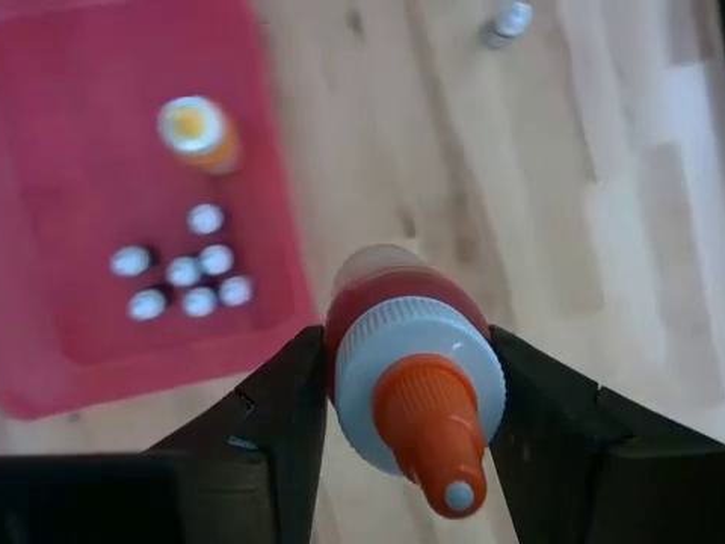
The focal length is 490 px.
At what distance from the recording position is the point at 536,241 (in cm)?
37.7

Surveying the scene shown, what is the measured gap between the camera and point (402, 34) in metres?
0.35

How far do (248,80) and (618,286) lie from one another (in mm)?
321

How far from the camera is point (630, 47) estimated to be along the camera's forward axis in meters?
0.37

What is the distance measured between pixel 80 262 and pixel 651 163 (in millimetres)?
429

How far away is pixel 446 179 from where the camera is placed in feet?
1.19

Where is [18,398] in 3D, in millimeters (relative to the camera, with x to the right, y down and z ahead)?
(-234, 86, 333)

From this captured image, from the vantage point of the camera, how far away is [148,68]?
325mm

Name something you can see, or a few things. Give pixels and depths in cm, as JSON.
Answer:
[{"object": "white collar", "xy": [364, 351], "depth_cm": 8.2}, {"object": "red-orange bottle", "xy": [404, 295], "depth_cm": 9.4}]

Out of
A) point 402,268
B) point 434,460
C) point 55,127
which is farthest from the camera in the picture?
point 55,127

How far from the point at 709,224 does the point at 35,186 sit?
50.4 centimetres

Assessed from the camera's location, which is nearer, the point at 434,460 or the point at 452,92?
the point at 434,460

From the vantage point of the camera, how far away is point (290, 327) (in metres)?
0.35

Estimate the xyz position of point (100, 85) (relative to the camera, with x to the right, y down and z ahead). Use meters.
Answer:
(-0.172, -0.123, 0.322)

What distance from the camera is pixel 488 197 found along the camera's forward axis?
369mm

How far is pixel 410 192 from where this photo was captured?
360 millimetres

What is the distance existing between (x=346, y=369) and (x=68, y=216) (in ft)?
1.04

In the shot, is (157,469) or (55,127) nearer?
(157,469)
